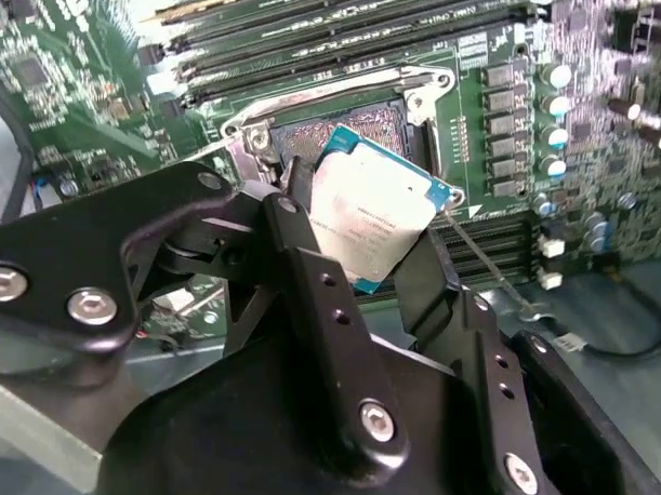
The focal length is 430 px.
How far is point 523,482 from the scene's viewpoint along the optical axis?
0.219 ft

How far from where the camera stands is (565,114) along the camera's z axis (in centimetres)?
18.6

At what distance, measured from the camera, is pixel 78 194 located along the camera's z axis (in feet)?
0.69

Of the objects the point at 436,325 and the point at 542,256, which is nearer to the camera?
the point at 436,325

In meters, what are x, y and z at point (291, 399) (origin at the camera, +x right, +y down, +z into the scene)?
(-0.006, 0.025, 0.069)

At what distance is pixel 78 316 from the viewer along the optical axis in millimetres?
61

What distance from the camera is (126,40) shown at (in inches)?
6.77

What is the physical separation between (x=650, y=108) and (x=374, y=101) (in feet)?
0.40

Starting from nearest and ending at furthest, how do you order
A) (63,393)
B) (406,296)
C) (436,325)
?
(63,393)
(436,325)
(406,296)

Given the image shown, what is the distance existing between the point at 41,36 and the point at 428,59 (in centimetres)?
15.8

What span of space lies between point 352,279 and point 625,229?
154mm

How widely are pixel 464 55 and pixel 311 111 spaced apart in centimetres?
6.7

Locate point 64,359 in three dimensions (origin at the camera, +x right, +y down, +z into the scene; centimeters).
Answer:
(-3.7, 1.5, 5.9)

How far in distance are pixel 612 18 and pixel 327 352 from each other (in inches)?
7.15

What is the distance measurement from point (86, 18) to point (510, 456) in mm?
204

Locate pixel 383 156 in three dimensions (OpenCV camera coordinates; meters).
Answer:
(0.018, -0.031, 0.143)

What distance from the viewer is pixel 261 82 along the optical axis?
7.01 inches

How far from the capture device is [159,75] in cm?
16.3

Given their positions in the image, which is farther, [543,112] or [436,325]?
[543,112]

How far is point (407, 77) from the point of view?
177 millimetres

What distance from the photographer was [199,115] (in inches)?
7.44

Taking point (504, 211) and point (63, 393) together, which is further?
point (504, 211)

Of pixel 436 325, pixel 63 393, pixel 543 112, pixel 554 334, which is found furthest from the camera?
pixel 554 334
